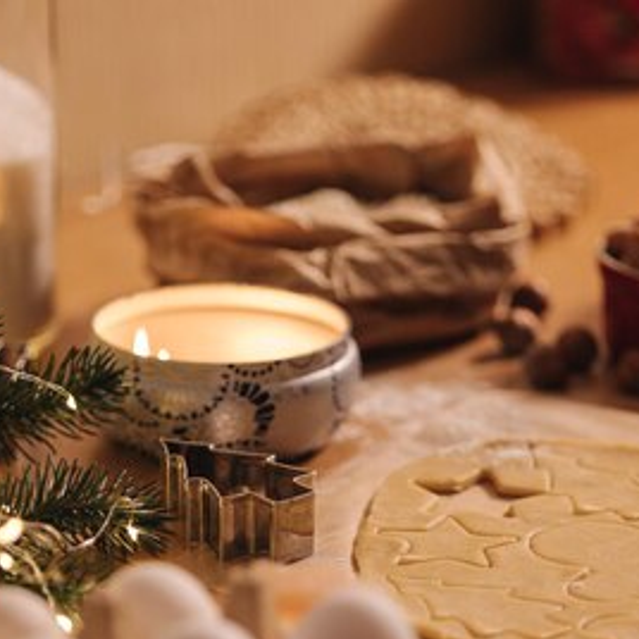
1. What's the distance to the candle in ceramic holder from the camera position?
144 cm
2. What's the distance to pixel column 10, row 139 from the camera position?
155 cm
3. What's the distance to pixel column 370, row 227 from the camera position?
163 cm
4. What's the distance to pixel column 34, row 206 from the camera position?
157 cm
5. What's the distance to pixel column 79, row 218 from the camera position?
187 cm
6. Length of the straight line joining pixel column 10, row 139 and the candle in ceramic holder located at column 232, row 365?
20 cm
